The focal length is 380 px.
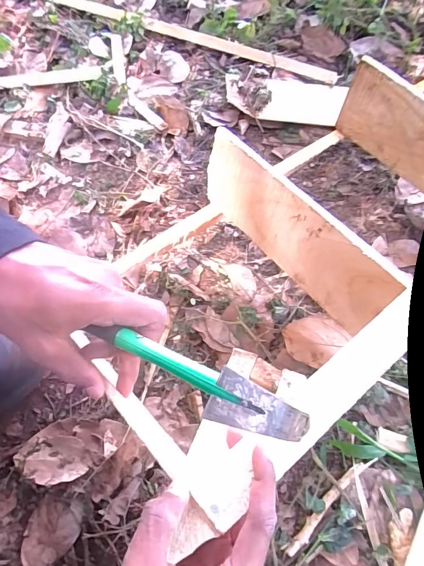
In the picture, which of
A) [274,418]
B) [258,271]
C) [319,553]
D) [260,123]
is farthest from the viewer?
[260,123]

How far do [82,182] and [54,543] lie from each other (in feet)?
1.687

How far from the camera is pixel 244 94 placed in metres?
0.674

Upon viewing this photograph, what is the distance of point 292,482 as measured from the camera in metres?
0.431

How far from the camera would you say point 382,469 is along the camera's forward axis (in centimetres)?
42.5

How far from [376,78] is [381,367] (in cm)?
46.8

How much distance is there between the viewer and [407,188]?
0.642m

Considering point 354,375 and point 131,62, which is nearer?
point 354,375

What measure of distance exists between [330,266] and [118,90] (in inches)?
21.75

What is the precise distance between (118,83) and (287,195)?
49.4 centimetres

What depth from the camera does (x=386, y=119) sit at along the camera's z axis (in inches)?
22.96

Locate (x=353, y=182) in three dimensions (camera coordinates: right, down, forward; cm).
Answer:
(24.0, -17.0, 64.9)

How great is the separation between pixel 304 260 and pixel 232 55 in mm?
561

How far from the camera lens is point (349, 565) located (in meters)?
0.384

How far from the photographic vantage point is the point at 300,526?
41.1cm

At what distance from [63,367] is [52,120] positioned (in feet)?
1.945

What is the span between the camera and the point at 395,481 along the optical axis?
418 mm

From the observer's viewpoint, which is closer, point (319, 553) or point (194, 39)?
point (319, 553)

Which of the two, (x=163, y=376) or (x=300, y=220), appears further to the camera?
(x=163, y=376)

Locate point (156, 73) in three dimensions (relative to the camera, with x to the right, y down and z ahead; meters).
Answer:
(-0.112, -0.422, 0.770)

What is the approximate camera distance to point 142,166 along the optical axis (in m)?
0.646

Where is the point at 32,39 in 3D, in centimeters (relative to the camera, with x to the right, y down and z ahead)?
(-38.3, -52.0, 81.7)

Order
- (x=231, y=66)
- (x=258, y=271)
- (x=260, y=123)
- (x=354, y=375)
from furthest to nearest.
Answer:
1. (x=231, y=66)
2. (x=260, y=123)
3. (x=258, y=271)
4. (x=354, y=375)
